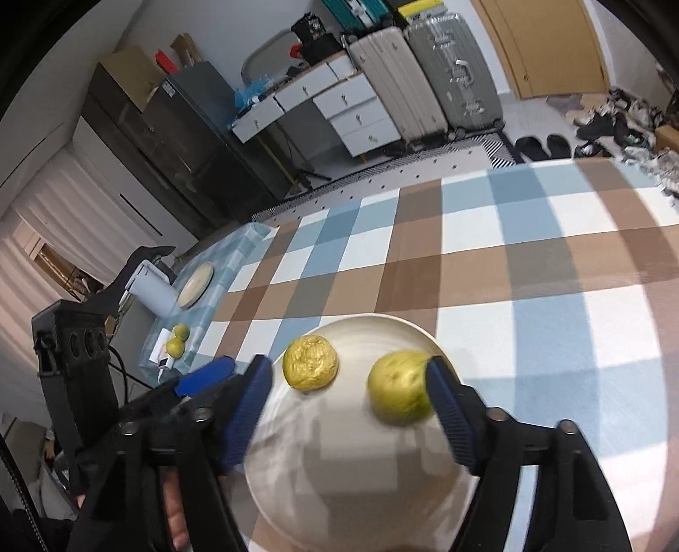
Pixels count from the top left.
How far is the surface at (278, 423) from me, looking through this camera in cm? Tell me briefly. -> 22 cm.
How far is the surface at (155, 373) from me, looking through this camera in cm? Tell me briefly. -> 81 cm.
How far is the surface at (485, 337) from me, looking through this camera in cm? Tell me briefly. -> 18 cm.
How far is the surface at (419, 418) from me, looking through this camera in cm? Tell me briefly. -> 16 cm.
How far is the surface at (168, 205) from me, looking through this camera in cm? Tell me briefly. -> 241 cm.
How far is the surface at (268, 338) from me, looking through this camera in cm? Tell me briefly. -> 33 cm.
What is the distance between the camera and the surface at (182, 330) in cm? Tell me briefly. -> Roughly 67 cm.
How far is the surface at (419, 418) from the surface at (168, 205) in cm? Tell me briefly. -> Estimated: 308 cm.
